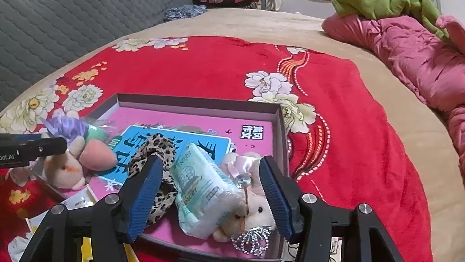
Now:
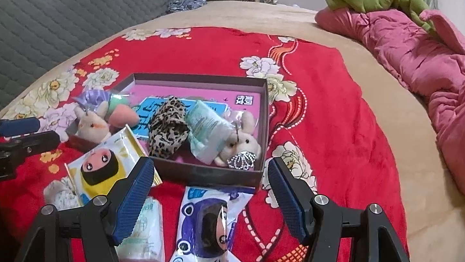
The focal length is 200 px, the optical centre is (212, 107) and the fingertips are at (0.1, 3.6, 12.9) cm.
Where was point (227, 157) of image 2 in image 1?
[231, 232]
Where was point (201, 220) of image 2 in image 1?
out of view
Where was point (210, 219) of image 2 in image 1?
out of view
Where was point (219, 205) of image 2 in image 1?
out of view
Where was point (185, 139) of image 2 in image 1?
[170, 205]
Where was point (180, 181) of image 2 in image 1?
[167, 256]
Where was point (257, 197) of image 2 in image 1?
out of view
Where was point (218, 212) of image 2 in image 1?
out of view
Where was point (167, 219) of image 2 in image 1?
out of view
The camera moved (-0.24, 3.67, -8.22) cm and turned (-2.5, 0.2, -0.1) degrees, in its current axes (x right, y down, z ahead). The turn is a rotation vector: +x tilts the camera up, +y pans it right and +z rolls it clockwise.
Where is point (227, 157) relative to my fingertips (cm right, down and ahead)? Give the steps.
Same point in image 1: (231, 232)
Lens distortion: too large to triangulate
Estimated depth ~ 22.3 cm
Right of the camera = (x - centre x) * depth / focal length = (227 - 212) * 22.3 / 200 = 1.7 cm
Down from the camera = (y - centre y) * depth / focal length = (157 - 107) * 22.3 / 200 = 5.6 cm
From the fingertips = (right, down, depth) - fingertips = (1.7, 5.6, 22.3) - (0.1, 3.6, 12.9) = (1.6, 2.0, 9.4) cm
Would the fingertips close on that exact spot? no
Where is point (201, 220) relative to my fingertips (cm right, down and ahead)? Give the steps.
Same point in image 1: out of view, so can't triangulate
Estimated depth ~ 17.0 cm
Right of the camera ~ -1.0 cm
Down from the camera ~ 10.9 cm
From the fingertips = (right, down, depth) - fingertips = (-1.0, 10.9, 17.0) - (0.1, 3.6, 12.9) = (-1.1, 7.3, 4.1) cm
Would the fingertips close on that exact spot? no
